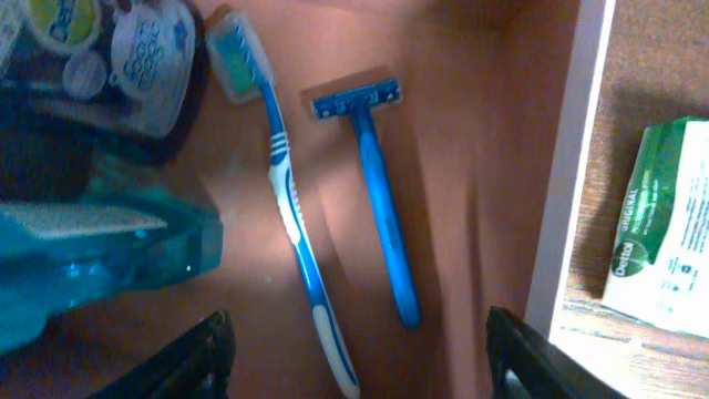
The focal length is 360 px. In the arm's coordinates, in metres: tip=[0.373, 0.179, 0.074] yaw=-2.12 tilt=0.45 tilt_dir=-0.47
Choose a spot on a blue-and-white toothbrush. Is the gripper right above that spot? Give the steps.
Blue-and-white toothbrush: pixel (290, 217)
Where the gripper would land: (358, 272)
Offset right in the image ≈ -0.033 m
Offset up in the image ≈ 0.027 m
Image right, in the arm's axes = (cos(yaw), sin(yaw)) = (cos(-2.12), sin(-2.12)) = (-0.522, -0.853)
Image up, in the arm's axes = (-sin(yaw), cos(yaw)) = (0.853, -0.522)
Move = offset right * image right + offset up * image up = -0.033 * (-0.522, -0.853) + 0.027 * (0.853, -0.522) = (0.040, 0.014) m
Target = tip + move = (0.373, 0.179) + (0.040, 0.014) = (0.413, 0.193) m
Distance to move = sqrt(0.040^2 + 0.014^2) = 0.042 m
Lined up (within 0.02 m)? 0.042 >= 0.02, so no
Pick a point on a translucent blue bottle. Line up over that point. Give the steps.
Translucent blue bottle: pixel (101, 262)
Where the gripper would land: (358, 272)
Offset right in the image ≈ -0.072 m
Offset up in the image ≈ 0.016 m
Image right, in the arm's axes = (cos(yaw), sin(yaw)) = (cos(-2.12), sin(-2.12)) = (-0.522, -0.853)
Image up, in the arm's axes = (-sin(yaw), cos(yaw)) = (0.853, -0.522)
Move = offset right * image right + offset up * image up = -0.072 * (-0.522, -0.853) + 0.016 * (0.853, -0.522) = (0.051, 0.053) m
Target = tip + move = (0.373, 0.179) + (0.051, 0.053) = (0.424, 0.232) m
Distance to move = sqrt(0.051^2 + 0.053^2) = 0.074 m
Already lined up (within 0.02 m)? 0.074 >= 0.02, so no
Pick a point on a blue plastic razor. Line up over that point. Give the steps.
Blue plastic razor: pixel (379, 217)
Where the gripper would land: (358, 272)
Offset right in the image ≈ 0.009 m
Offset up in the image ≈ 0.027 m
Image right, in the arm's axes = (cos(yaw), sin(yaw)) = (cos(-2.12), sin(-2.12)) = (-0.522, -0.853)
Image up, in the arm's axes = (-sin(yaw), cos(yaw)) = (0.853, -0.522)
Move = offset right * image right + offset up * image up = 0.009 * (-0.522, -0.853) + 0.027 * (0.853, -0.522) = (0.018, -0.022) m
Target = tip + move = (0.373, 0.179) + (0.018, -0.022) = (0.391, 0.157) m
Distance to move = sqrt(0.018^2 + (-0.022)^2) = 0.028 m
Already lined up (within 0.02 m)? 0.028 >= 0.02, so no
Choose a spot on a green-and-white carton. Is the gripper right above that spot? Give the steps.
Green-and-white carton: pixel (665, 238)
Where the gripper would land: (358, 272)
Offset right in the image ≈ 0.128 m
Offset up in the image ≈ 0.020 m
Image right, in the arm's axes = (cos(yaw), sin(yaw)) = (cos(-2.12), sin(-2.12)) = (-0.522, -0.853)
Image up, in the arm's axes = (-sin(yaw), cos(yaw)) = (0.853, -0.522)
Move = offset right * image right + offset up * image up = 0.128 * (-0.522, -0.853) + 0.020 * (0.853, -0.522) = (-0.050, -0.120) m
Target = tip + move = (0.373, 0.179) + (-0.050, -0.120) = (0.323, 0.059) m
Distance to move = sqrt((-0.050)^2 + (-0.120)^2) = 0.130 m
Lined up (within 0.02 m)? 0.130 >= 0.02, so no
